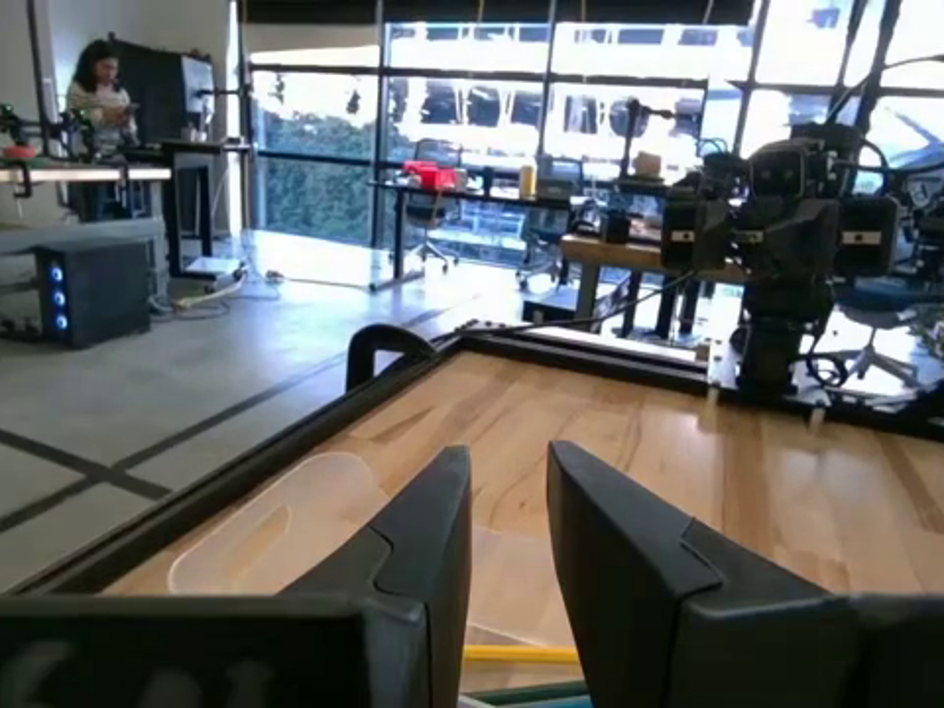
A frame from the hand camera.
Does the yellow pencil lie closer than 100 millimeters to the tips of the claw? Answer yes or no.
no
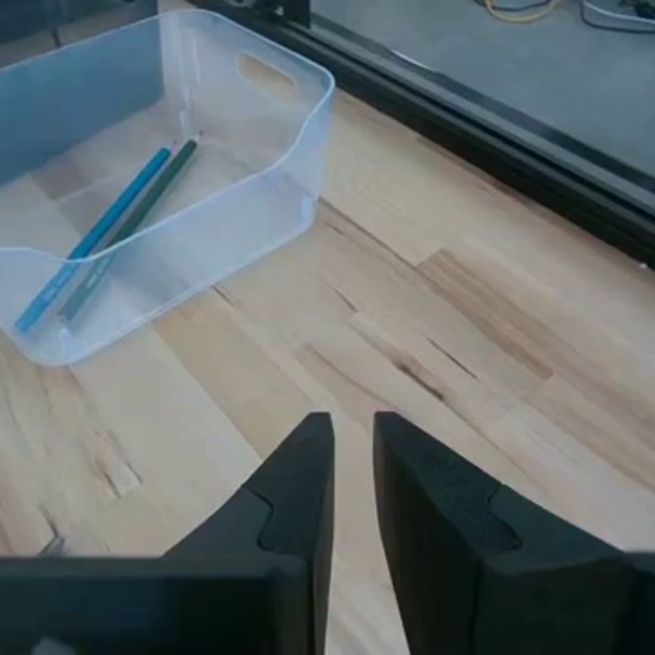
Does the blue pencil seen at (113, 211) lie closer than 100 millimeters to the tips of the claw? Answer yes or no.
no
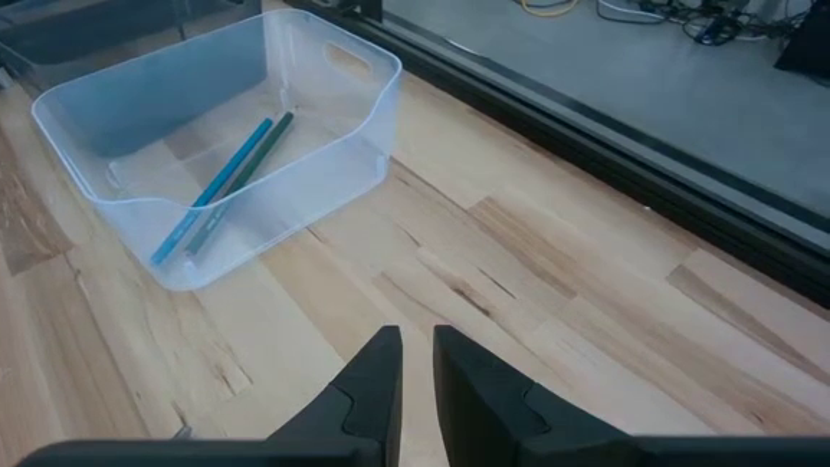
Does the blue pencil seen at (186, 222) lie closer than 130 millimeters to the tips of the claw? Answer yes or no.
no
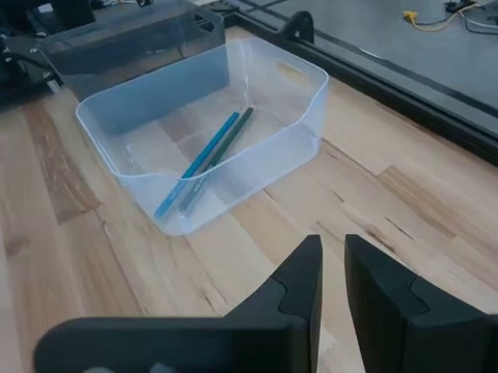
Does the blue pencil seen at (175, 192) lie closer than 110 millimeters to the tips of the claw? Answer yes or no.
no
